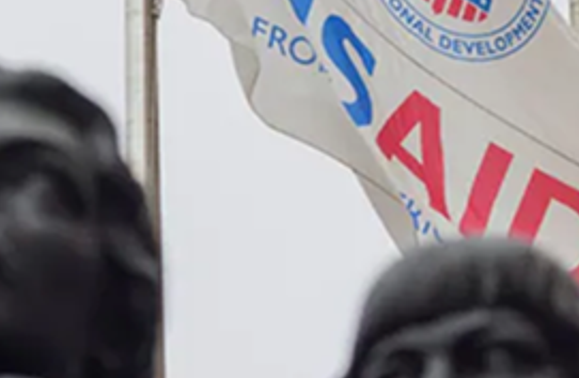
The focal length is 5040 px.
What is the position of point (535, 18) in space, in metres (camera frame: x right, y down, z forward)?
(0.99, -0.69, 20.29)

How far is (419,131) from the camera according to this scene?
19.2 meters

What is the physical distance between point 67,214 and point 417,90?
11351mm

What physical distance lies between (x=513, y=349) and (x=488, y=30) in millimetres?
12259

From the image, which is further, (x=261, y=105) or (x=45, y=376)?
(x=261, y=105)

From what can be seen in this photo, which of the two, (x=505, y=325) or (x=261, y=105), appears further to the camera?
(x=261, y=105)

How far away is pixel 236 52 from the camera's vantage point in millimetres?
19011

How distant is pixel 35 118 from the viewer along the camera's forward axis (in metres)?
8.37

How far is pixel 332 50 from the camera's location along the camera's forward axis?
19230 mm

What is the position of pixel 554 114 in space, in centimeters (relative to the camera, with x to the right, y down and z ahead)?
(105, -30, 1997)

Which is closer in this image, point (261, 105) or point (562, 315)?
point (562, 315)

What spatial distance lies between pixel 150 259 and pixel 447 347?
27.0 inches

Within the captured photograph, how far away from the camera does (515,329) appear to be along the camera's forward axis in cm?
793

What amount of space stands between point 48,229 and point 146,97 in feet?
29.5

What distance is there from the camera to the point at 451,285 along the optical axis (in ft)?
26.3

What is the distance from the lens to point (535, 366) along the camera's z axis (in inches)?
312

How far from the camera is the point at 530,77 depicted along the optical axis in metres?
20.0

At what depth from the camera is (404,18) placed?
19.8 meters

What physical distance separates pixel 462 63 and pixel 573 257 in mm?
1057

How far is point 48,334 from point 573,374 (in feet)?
2.74

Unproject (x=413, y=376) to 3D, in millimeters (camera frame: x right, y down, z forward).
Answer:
(196, 297, 7951)
